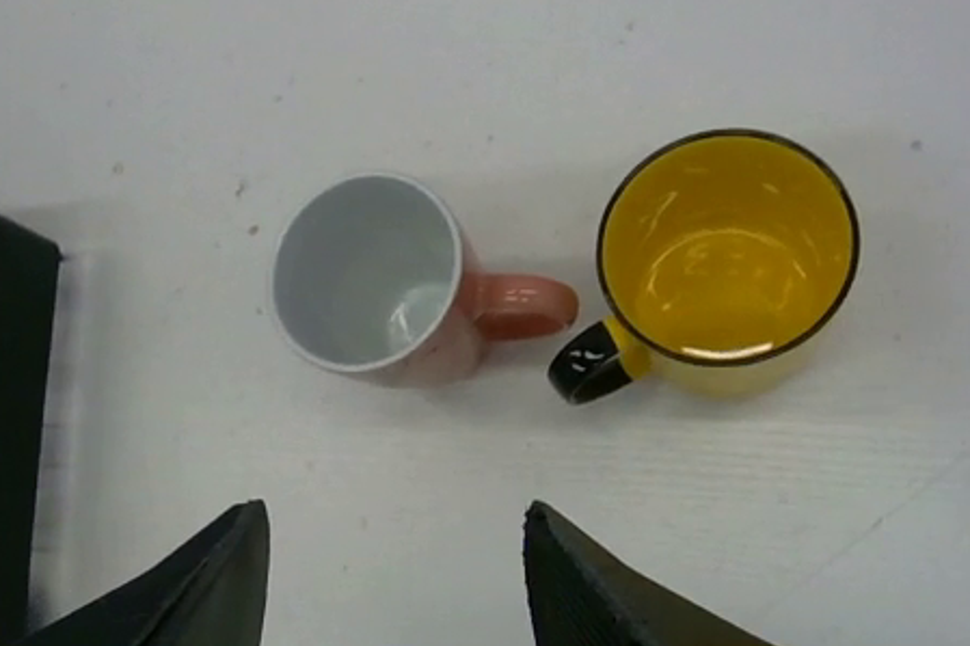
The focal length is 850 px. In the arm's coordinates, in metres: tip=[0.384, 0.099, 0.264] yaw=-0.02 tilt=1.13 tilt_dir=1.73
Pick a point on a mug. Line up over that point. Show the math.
Mug: at (731, 238)
Where the gripper would land: (593, 552)
Offset right in the image ≈ 0.067 m
Offset up in the image ≈ 0.134 m
Image right, in the arm's axes = (cos(yaw), sin(yaw)) = (cos(-0.02), sin(-0.02)) = (1.000, -0.020)
Image up, in the arm's axes = (-sin(yaw), cos(yaw)) = (0.020, 1.000)
Move = offset right · image right + offset up · image up = 0.067 · (1.000, -0.020) + 0.134 · (0.020, 1.000) = (0.070, 0.133) m
Goal = tip + move = (0.384, 0.099) + (0.070, 0.133) = (0.454, 0.232) m
Distance to move = √(0.070² + 0.133²) = 0.150 m
Lined up already (within 0.02 m)? 0.150 ≥ 0.02, so no
